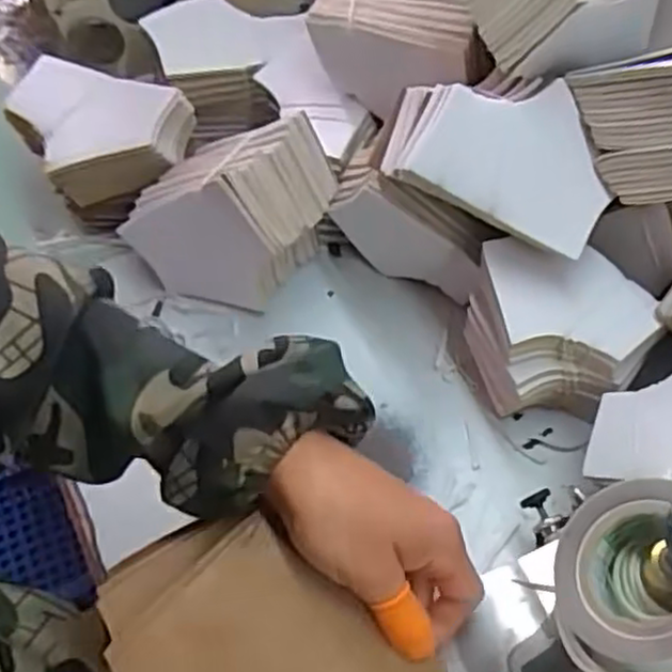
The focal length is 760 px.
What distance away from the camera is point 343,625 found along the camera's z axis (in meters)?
0.355

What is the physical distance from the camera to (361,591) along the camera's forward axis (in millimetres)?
350

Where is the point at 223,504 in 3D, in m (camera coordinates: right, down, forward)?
(-0.046, 0.079, 0.361)

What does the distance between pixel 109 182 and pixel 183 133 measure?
7.5cm

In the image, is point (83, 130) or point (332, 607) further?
point (83, 130)

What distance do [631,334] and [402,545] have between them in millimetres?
270

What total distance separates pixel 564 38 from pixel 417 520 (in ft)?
1.175

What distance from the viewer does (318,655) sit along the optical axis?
34.7cm

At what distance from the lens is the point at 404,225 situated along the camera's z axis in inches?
26.46

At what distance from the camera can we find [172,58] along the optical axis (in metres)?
0.739

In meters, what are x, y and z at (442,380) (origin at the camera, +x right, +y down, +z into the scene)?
(0.094, 0.039, 0.634)

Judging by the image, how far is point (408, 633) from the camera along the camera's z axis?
1.156ft

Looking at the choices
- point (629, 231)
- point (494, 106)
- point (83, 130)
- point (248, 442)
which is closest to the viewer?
point (248, 442)

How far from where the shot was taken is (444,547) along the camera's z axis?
1.145ft

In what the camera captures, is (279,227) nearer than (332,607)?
No

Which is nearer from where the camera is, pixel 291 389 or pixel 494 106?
pixel 291 389

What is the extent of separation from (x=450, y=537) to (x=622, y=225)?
0.346 meters

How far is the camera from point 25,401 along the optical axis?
0.367 m

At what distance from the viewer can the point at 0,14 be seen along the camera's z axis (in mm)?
949

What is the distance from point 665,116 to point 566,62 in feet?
0.300

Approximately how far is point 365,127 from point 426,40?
9.0 centimetres

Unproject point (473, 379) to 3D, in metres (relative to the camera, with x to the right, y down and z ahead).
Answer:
(0.119, 0.038, 0.630)

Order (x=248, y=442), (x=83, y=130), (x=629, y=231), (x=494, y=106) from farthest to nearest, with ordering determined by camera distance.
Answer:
(x=83, y=130)
(x=629, y=231)
(x=494, y=106)
(x=248, y=442)
